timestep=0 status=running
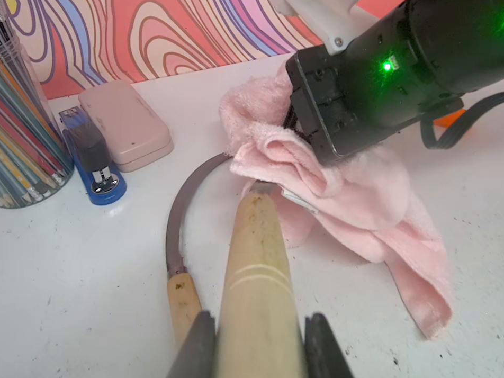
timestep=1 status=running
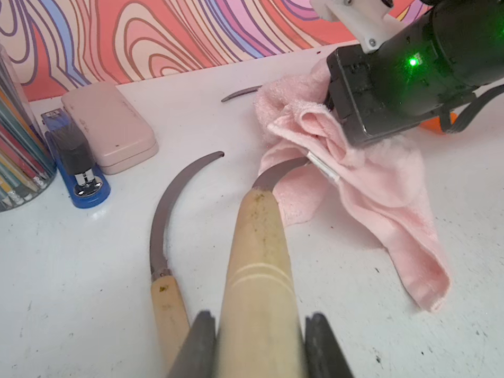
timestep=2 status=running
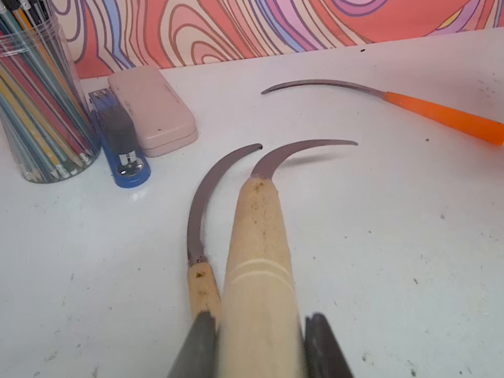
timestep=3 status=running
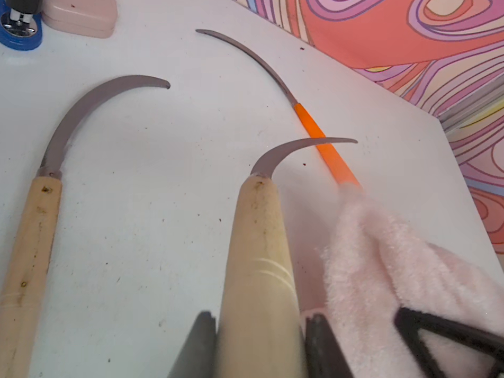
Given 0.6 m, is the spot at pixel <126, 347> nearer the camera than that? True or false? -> true
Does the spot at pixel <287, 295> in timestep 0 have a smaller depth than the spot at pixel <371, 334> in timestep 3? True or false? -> true
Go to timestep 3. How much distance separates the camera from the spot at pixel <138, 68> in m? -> 0.371 m
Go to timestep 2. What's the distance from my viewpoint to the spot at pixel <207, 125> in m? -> 0.442 m
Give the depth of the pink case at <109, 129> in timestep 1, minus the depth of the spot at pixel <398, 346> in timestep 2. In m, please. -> 0.136 m
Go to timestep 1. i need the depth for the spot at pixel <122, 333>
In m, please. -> 0.277 m
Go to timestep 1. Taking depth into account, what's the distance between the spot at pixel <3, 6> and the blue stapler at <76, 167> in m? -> 0.308 m
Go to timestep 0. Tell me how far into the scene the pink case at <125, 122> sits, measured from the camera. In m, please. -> 0.410 m
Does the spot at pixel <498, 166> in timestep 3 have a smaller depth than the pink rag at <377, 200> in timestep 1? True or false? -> false
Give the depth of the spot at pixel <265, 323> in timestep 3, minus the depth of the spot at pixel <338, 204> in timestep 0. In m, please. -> -0.168 m
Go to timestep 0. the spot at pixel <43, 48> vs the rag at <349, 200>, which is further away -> the spot at pixel <43, 48>
